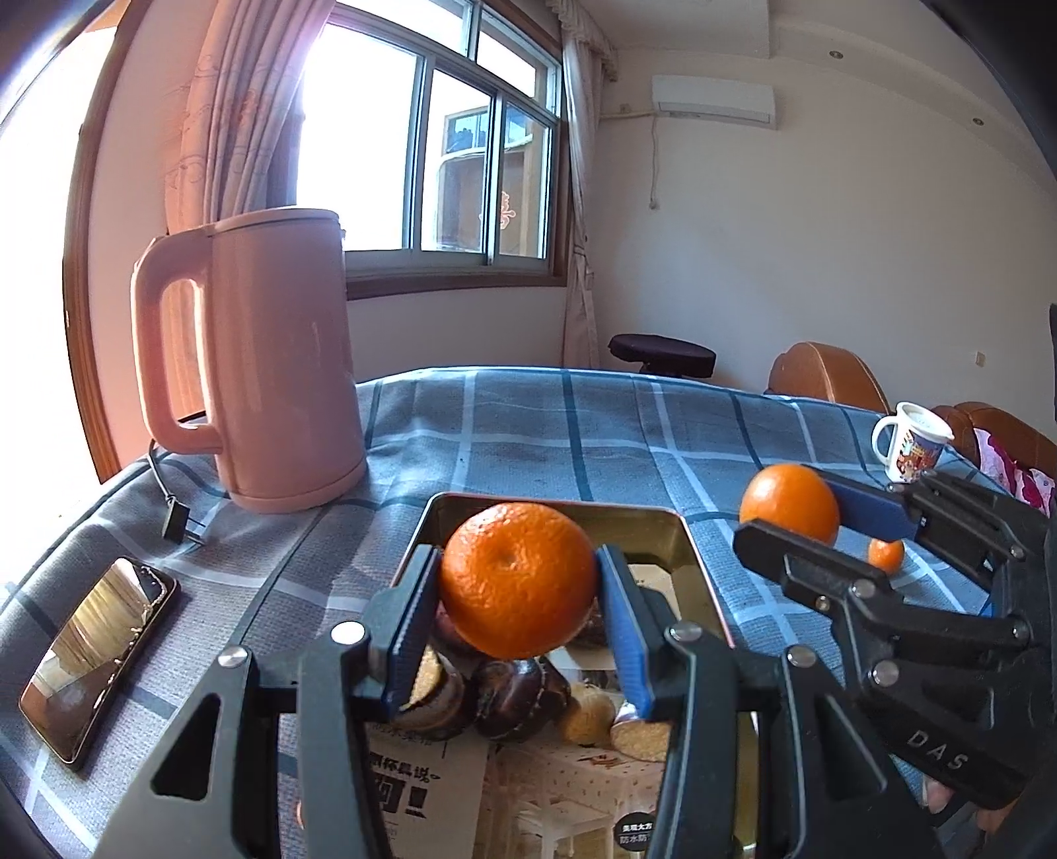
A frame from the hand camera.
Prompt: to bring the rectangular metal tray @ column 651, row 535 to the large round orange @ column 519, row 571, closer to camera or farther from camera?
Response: closer

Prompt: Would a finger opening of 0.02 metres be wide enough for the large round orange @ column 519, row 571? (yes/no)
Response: no

